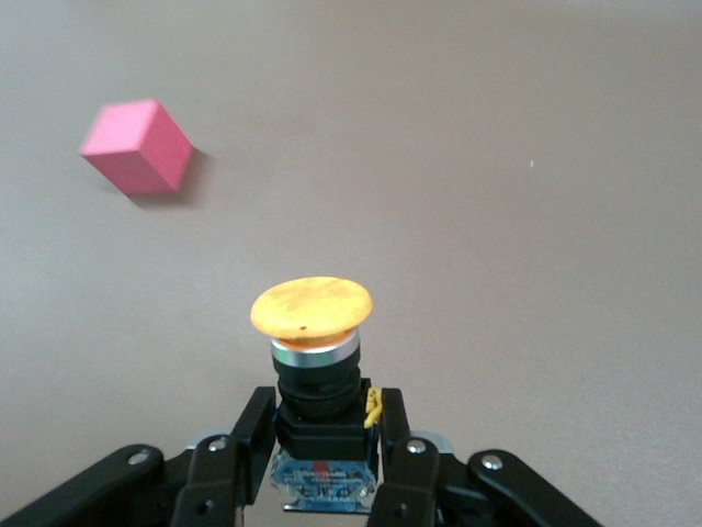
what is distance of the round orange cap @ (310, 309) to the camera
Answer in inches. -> about 5.0 in
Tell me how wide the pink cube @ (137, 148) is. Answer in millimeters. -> about 93 mm
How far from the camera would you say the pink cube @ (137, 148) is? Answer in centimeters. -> about 35.4 cm
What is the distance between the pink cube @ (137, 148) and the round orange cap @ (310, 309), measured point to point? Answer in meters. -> about 0.303 m
